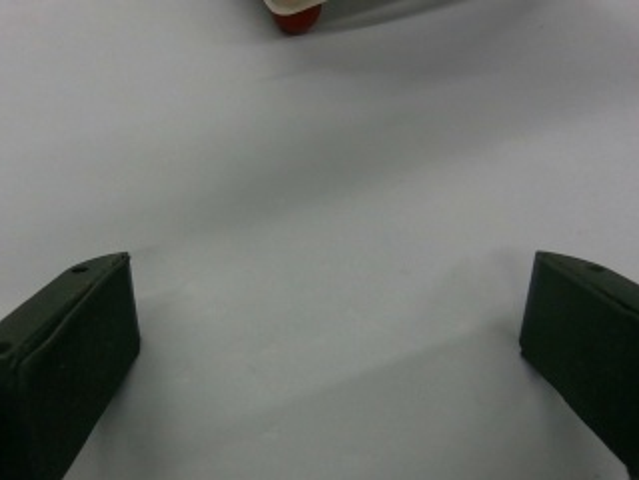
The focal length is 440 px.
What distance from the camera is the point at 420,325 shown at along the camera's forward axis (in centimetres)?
10.2

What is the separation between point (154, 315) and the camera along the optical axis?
0.323 feet

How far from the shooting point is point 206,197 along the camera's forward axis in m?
0.115

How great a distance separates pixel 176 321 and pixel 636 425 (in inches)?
3.39

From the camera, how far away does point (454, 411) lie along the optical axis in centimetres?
9.4

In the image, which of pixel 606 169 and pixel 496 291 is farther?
pixel 606 169

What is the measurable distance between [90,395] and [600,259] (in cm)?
12.0

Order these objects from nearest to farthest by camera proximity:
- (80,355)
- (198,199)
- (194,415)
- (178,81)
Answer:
1. (80,355)
2. (194,415)
3. (198,199)
4. (178,81)

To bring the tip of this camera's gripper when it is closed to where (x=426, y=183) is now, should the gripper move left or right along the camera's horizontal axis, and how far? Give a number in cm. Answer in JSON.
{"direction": "right", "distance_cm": 2.6}

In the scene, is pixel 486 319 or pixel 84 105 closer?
pixel 486 319

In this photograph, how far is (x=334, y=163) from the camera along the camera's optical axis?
4.84 inches

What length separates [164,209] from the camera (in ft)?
0.368

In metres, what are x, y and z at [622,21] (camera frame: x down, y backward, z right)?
(-0.079, -0.162, 0.109)

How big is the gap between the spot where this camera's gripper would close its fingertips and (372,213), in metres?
0.018

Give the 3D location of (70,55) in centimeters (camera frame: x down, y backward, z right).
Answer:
(-6.1, -13.7, -8.2)

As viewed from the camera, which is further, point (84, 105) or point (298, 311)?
point (84, 105)

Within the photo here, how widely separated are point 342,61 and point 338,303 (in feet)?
0.276

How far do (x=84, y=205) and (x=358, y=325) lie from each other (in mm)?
77

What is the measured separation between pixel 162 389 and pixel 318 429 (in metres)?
0.034

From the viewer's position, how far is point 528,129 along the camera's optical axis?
13.4cm

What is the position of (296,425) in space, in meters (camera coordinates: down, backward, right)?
(0.039, -0.090, -0.005)

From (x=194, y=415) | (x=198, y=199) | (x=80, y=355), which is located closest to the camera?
(x=80, y=355)

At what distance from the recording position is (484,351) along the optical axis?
101mm

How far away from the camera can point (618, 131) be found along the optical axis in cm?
13.6

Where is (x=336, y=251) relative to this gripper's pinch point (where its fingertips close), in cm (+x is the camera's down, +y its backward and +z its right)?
(-0.5, 0.4, 0.1)

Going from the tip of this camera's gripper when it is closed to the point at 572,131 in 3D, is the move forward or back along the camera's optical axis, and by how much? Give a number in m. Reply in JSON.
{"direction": "forward", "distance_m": 0.021}

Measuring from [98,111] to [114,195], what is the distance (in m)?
0.032
